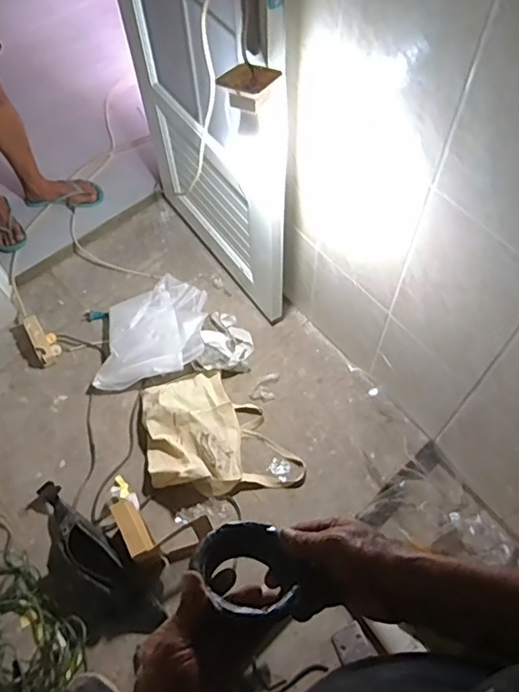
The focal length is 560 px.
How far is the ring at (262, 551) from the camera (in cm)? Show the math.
Endpoints: (190, 568), (295, 568)
Physical span ≈ 10.3 cm
Span in the image = 295 - 190 = 105 px
Distance from the camera = focal length × physical span / span in the image = 560 × 10.3 / 105 = 54.9 cm
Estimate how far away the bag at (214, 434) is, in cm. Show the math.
Endpoints: (146, 462), (305, 463)
Physical span ≈ 41.6 cm
Span in the image = √((305 - 146)² + (463 - 462)²) = 159 px
Distance from the camera = focal length × physical span / span in the image = 560 × 41.6 / 159 = 146.5 cm
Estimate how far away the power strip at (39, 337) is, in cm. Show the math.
Endpoints: (29, 315), (52, 363)
Physical span ≈ 15.4 cm
Span in the image = √((52 - 29)² + (363 - 315)²) = 53 px
Distance from the camera = focal length × physical span / span in the image = 560 × 15.4 / 53 = 162.7 cm
